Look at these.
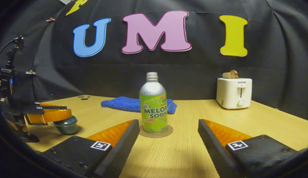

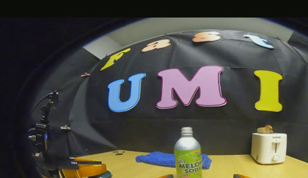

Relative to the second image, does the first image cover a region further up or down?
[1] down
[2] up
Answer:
[1] down
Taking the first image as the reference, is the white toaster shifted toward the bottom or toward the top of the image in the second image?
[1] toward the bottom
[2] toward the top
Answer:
[1] toward the bottom
